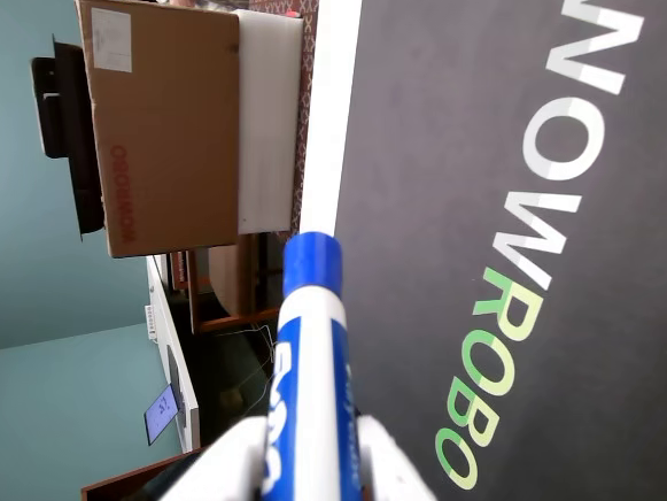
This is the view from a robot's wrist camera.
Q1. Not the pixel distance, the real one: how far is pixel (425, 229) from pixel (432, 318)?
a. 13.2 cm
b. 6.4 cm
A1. b

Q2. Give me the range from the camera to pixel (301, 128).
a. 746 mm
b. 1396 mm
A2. a

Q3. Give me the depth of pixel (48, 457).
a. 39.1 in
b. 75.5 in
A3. b

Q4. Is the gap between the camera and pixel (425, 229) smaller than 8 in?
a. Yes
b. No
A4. b

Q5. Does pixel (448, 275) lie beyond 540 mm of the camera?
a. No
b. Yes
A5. a

